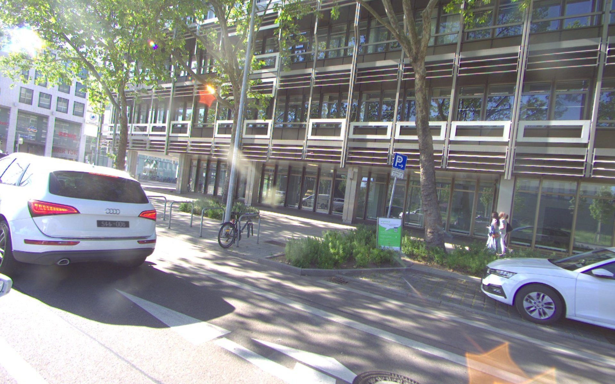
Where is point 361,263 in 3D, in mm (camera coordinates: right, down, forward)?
(1320, 1499, 7878)

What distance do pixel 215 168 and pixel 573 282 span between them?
2584 centimetres

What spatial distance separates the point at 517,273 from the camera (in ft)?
18.8

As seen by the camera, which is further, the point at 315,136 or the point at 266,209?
the point at 266,209

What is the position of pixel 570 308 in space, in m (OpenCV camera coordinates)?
(4.37, 1.73, 5.27)

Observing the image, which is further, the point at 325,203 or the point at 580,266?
the point at 325,203

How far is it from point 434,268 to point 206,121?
20445 mm

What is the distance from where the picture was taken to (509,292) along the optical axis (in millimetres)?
5730

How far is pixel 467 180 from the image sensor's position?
17.6 meters

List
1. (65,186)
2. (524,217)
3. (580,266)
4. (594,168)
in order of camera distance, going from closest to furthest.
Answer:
(65,186)
(580,266)
(594,168)
(524,217)

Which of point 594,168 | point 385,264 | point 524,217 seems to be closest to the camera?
point 385,264

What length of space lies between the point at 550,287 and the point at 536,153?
8.97 meters

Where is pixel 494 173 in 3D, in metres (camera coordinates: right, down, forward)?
(8.34, -1.15, 14.17)

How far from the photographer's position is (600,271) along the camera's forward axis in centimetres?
508

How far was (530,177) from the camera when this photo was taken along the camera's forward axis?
44.8 ft

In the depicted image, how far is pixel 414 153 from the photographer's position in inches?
584

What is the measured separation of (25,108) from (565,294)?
73.0m

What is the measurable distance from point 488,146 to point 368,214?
8461 millimetres

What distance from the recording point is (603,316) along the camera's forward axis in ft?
16.6

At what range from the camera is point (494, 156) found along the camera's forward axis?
44.0 ft

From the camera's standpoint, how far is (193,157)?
89.7ft

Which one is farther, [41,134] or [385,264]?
[41,134]

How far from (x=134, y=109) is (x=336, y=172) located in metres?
18.3
